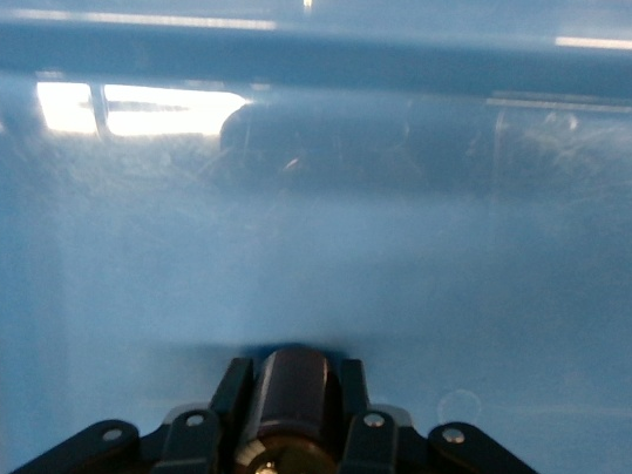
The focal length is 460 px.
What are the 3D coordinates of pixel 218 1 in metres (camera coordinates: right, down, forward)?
(-0.025, -0.060, 0.114)

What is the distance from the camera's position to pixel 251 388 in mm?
153

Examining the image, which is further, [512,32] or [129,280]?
[129,280]

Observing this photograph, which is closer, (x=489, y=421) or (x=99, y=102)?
(x=99, y=102)

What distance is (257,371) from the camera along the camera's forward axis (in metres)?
0.160

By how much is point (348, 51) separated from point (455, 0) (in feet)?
0.098

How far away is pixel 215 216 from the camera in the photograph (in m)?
0.148

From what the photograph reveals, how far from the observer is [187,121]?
5.58 inches

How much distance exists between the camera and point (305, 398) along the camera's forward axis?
124mm

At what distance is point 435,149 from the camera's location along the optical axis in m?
0.142

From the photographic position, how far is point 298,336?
15.7 centimetres

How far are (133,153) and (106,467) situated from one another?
0.089m

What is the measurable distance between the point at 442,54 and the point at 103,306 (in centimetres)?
13.5

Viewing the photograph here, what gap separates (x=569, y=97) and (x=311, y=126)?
0.080m

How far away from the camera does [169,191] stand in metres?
0.147

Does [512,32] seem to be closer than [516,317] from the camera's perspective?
Yes

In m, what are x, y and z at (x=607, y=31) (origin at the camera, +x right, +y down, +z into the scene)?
(0.075, -0.053, 0.114)
